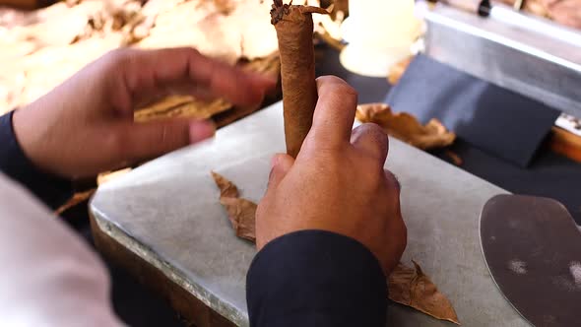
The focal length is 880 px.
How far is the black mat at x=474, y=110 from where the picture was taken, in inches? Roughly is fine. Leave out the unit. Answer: 34
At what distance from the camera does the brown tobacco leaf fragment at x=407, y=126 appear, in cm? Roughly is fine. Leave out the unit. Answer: 84
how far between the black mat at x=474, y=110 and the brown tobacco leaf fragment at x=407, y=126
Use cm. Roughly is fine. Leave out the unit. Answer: 7
